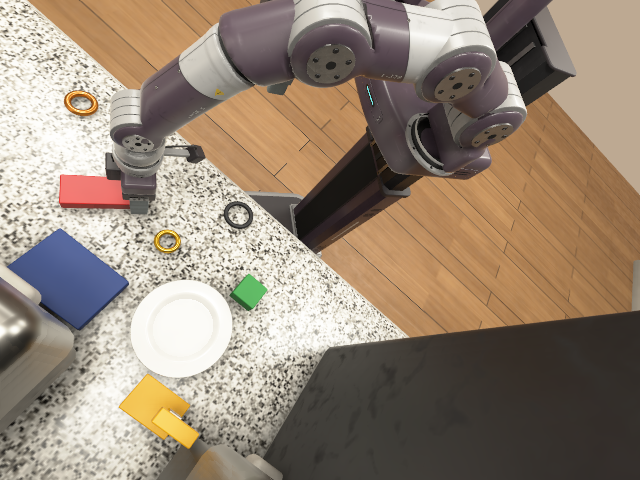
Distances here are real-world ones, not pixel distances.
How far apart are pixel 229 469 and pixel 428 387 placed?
228 mm

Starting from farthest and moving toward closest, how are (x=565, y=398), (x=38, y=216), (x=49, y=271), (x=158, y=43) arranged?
(x=158, y=43) > (x=38, y=216) > (x=49, y=271) > (x=565, y=398)

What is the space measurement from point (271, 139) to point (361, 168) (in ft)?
3.461

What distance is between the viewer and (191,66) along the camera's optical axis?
0.369 m

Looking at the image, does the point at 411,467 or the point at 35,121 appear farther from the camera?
the point at 35,121

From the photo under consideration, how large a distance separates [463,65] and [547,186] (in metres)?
3.536

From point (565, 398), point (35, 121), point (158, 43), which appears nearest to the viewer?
point (565, 398)

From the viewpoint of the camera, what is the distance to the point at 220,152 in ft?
6.026

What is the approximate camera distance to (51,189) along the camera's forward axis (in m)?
0.596

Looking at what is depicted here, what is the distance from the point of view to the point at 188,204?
2.282 feet

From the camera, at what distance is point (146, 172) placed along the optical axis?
520mm

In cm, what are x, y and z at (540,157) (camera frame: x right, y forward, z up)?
(218.7, 339.4, 81.8)

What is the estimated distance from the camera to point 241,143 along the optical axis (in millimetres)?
1913

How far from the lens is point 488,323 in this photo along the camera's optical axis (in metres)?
2.325

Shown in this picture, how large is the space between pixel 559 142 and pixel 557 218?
1.071m

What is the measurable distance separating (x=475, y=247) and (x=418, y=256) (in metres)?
0.577

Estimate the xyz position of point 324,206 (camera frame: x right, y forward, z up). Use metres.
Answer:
(0.018, 1.340, 0.131)

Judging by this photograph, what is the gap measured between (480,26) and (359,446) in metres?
0.507

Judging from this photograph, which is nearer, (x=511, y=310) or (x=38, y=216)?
(x=38, y=216)

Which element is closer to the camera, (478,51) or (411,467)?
(411,467)

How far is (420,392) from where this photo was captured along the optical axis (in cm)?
39.7

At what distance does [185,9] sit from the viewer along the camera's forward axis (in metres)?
2.038

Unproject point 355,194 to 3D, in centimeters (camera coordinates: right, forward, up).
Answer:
(11.9, 114.5, 15.2)
